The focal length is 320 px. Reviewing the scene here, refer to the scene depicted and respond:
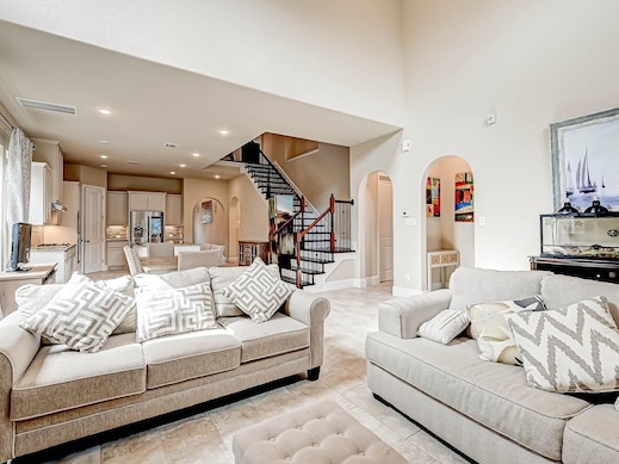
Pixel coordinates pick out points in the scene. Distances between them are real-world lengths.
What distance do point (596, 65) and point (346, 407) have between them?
435 cm

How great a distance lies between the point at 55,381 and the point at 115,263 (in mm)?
8493

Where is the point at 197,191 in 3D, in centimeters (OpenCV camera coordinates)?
(-362, -132, 1023)

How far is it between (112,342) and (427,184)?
5642 mm

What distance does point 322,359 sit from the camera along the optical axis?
2.59 m

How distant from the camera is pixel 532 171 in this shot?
404cm

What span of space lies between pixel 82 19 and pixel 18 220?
3.06 metres

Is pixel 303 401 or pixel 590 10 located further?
pixel 590 10

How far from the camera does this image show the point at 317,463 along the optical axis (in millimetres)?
1162

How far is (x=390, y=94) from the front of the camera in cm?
534

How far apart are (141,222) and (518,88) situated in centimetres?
919

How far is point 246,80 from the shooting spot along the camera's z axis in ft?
12.2

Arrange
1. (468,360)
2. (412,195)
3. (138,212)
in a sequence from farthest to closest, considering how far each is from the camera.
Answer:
(138,212) → (412,195) → (468,360)

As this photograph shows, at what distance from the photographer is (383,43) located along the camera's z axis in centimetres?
528

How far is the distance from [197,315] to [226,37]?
122 inches

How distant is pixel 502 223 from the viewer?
435 centimetres

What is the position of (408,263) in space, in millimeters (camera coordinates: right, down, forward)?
(1694, 526, 5557)

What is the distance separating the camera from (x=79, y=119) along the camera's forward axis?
15.4 feet

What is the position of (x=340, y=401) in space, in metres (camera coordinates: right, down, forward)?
(0.22, 1.19, 2.30)

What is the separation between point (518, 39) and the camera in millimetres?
4159

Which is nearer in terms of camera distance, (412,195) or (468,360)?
(468,360)

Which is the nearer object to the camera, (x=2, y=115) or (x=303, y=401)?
(x=303, y=401)

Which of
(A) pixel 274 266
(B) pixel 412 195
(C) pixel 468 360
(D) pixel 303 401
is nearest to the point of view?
(C) pixel 468 360
